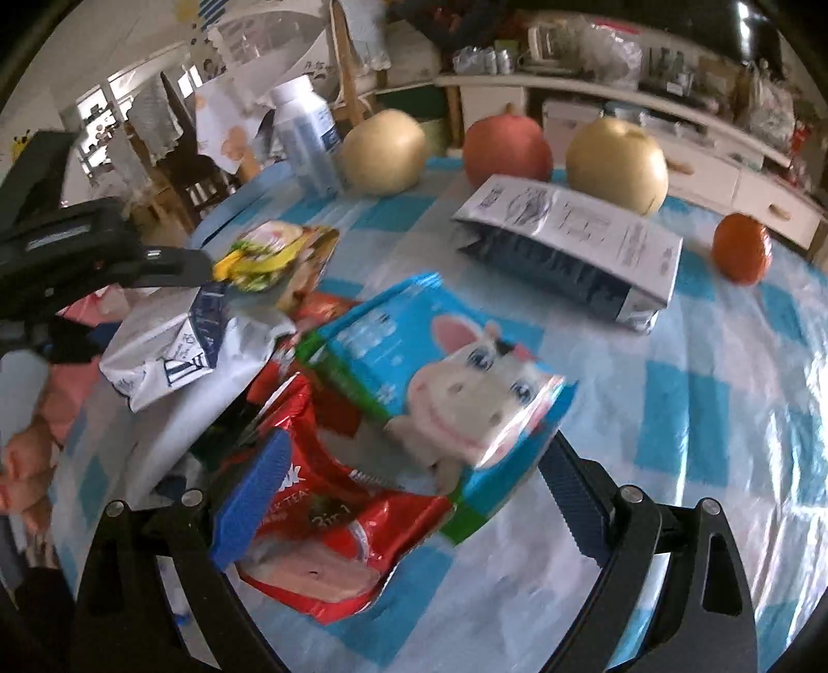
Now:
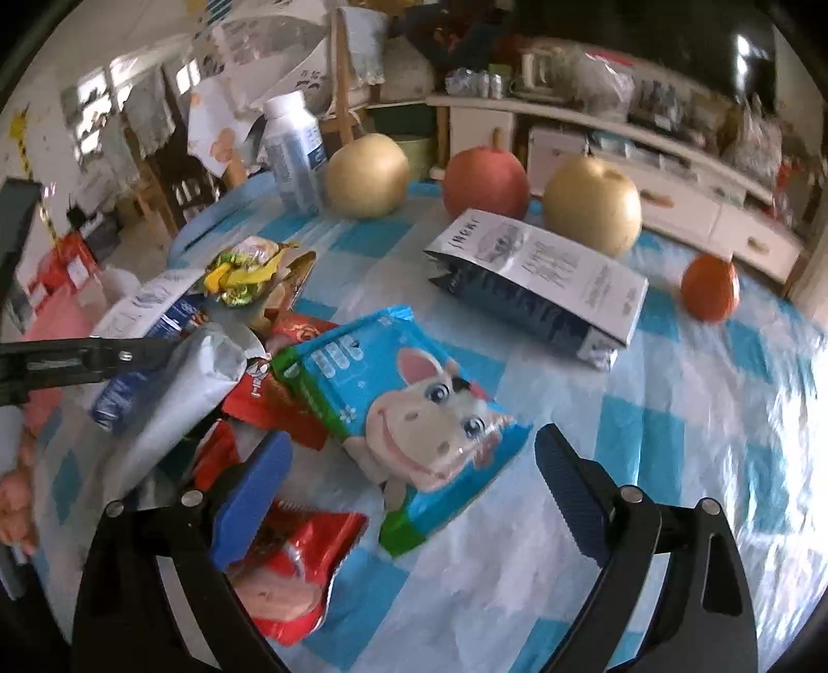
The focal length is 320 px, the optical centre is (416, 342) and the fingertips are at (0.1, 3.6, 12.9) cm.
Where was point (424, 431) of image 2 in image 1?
[472, 403]
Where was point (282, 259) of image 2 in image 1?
[302, 244]
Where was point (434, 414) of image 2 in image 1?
[480, 384]
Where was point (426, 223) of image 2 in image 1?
[448, 196]
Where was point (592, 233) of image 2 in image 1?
[621, 192]
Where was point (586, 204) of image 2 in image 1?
[611, 164]
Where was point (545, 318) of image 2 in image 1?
[582, 280]
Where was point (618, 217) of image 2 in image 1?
[645, 176]
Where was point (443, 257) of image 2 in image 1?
[470, 224]
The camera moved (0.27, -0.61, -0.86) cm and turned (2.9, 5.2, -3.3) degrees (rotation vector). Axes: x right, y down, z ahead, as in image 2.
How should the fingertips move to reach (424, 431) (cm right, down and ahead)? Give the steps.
Match in image 1: (472, 403)
Lens distortion: too large to triangulate
Estimated depth ≈ 10.9 cm
Right of the camera = (x − centre x) × depth ÷ focal length = (424 − 416) × 10.9 ÷ 320 = 0.3 cm
Down from the camera = (y − centre y) × depth ÷ focal length = (431 − 342) × 10.9 ÷ 320 = 3.0 cm
Offset = (right, down, depth) − fingertips = (0.3, 3.0, 10.9) − (0.1, 3.6, 12.9) = (0.2, -0.6, -2.0) cm
Between the fingers? maybe
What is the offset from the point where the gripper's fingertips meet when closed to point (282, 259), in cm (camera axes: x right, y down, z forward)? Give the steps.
Match in image 1: (302, 244)
Lens distortion: small
Corrected for the turn = (302, 244) rotated by (-2.9, -5.2, 3.3) degrees = (276, 251)
Shift in y = 251 − 259 = -8 px, too small to triangulate
Estimated depth ≈ 21.7 cm
Right of the camera ≈ -9.9 cm
Down from the camera ≈ -6.2 cm
Offset = (right, down, depth) − fingertips = (-9.9, -6.2, 21.7) − (0.1, 3.6, 12.9) = (-10.0, -9.8, 8.8) cm
Between the fingers? no
